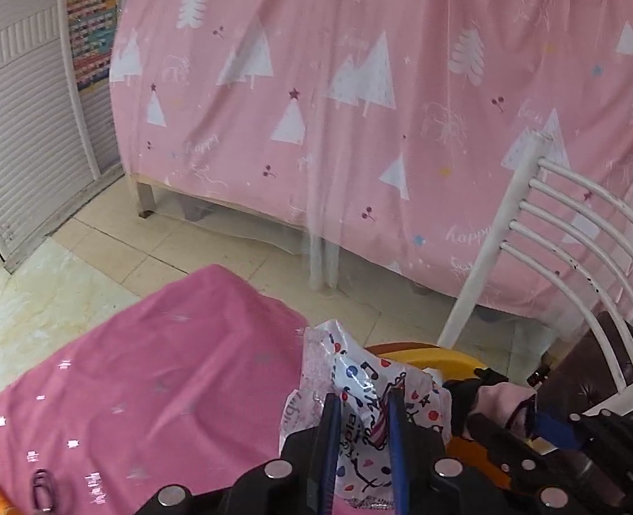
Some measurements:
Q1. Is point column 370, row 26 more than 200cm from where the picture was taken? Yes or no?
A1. No

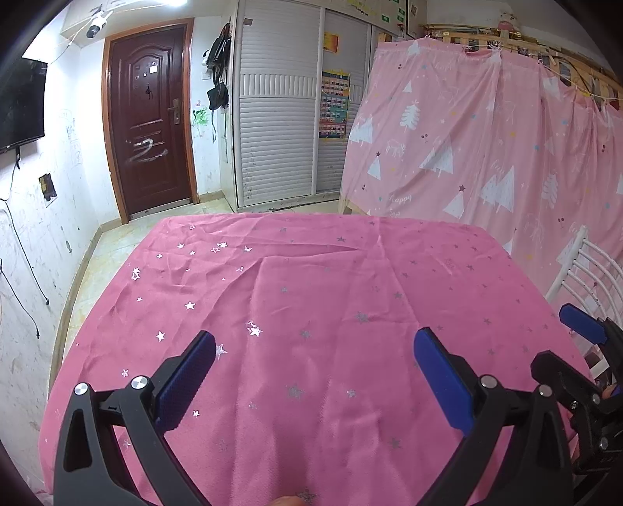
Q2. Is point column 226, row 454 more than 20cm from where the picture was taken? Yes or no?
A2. No

